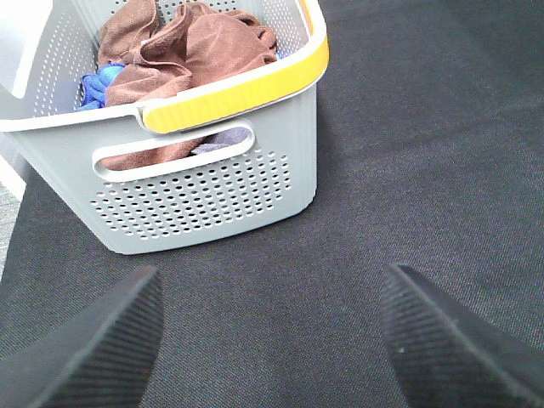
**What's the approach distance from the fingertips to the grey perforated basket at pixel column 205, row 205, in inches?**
9.6 in ahead.

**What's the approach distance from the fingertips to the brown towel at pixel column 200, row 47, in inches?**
16.9 in ahead.

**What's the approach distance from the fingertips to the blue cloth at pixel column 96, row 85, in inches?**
15.5 in ahead.

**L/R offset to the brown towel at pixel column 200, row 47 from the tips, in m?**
Just about 0.078 m left.

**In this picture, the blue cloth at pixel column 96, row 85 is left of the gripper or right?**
Left, I think.

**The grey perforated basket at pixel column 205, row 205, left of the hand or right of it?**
left

